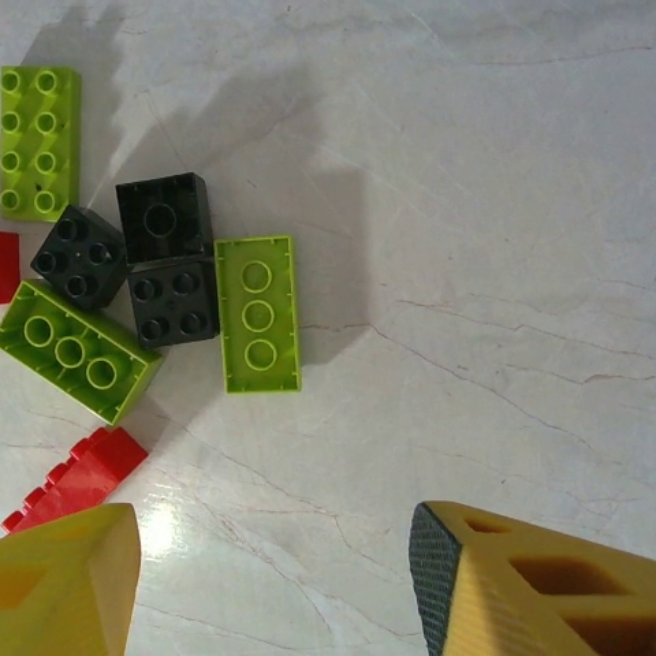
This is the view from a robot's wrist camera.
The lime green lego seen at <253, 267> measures 31 mm across.
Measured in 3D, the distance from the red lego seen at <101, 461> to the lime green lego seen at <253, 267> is 100 mm.
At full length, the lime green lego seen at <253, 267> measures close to 63 mm.
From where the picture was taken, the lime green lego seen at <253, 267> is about 219 mm away.
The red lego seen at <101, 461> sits 217 mm from the camera.
